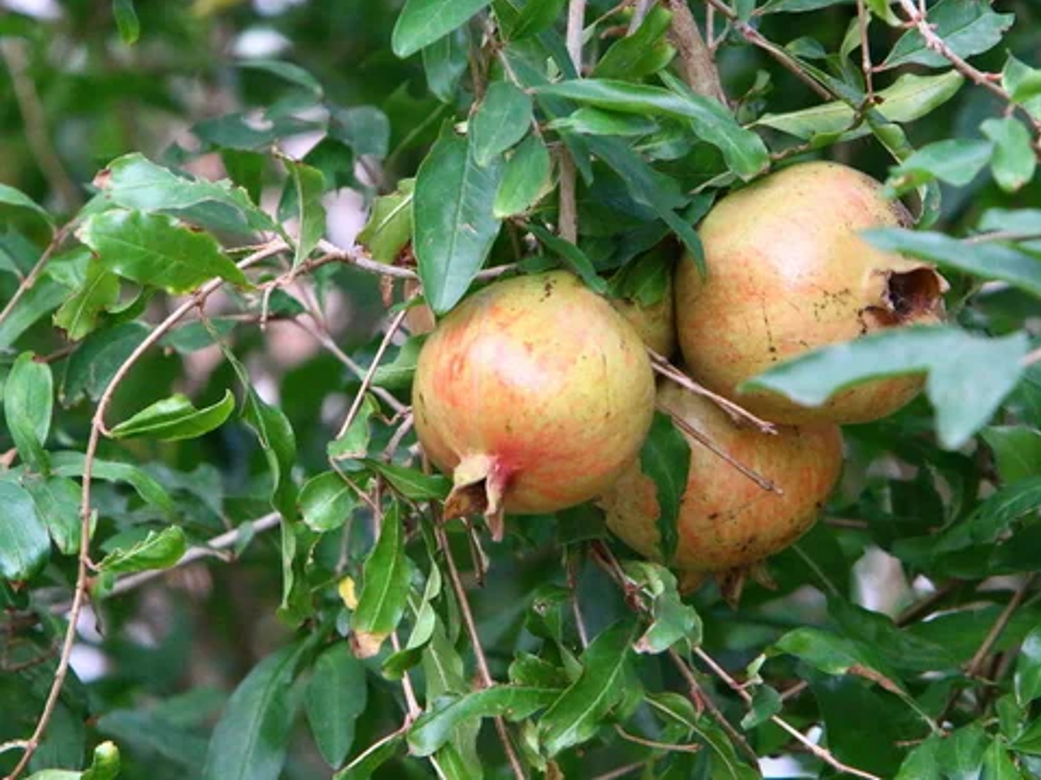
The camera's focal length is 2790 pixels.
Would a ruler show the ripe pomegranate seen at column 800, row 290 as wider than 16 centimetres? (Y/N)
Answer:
N
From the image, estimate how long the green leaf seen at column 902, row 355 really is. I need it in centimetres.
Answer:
close to 7.0 centimetres
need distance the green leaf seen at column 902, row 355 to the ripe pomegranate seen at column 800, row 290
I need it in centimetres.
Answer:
Looks like 17.5 centimetres.
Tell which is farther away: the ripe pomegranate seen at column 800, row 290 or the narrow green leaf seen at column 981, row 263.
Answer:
The ripe pomegranate is the farther one.
